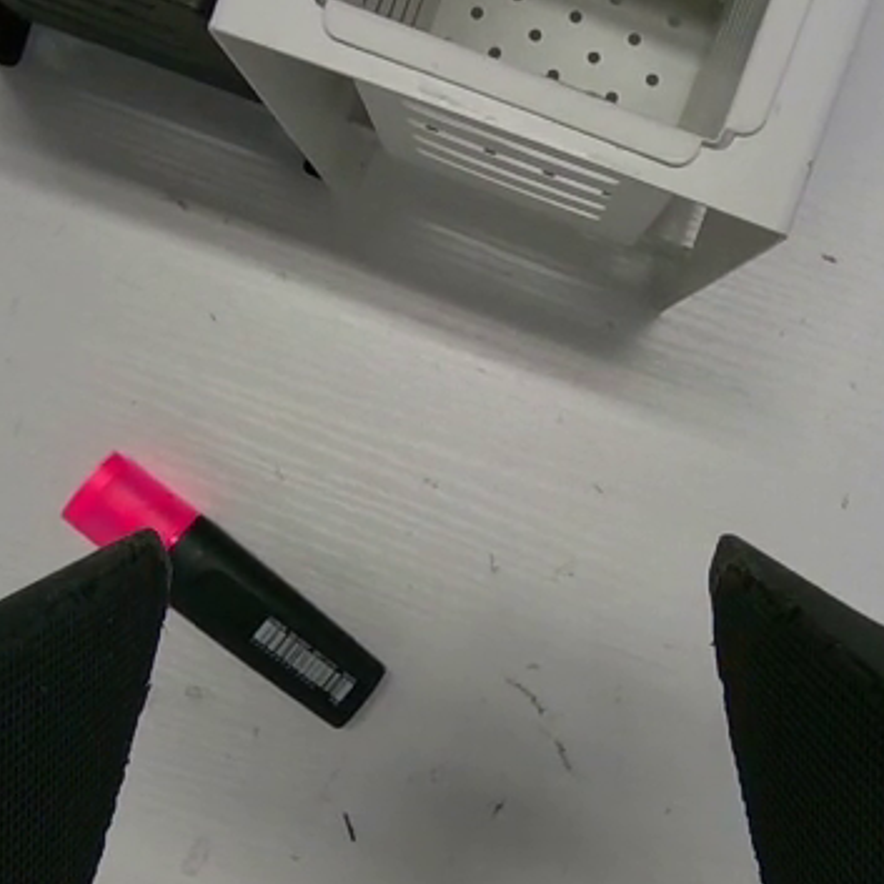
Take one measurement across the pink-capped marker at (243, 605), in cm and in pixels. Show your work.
True size ≈ 10.5 cm
Endpoints: (85, 478), (365, 702)
Apparent size = √((365 − 85)² + (702 − 478)²) = 359 px
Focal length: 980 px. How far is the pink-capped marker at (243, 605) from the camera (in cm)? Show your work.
Distance from the camera = focal length × true size ÷ apparent size = 980 × 10.5 ÷ 359 = 28.7 cm
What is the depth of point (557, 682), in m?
0.302
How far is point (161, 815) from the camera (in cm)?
30.5
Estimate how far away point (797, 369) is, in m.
0.297
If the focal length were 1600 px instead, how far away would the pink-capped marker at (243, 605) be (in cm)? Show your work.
Distance from the camera = focal length × true size ÷ apparent size = 1600 × 10.5 ÷ 359 = 46.8 cm
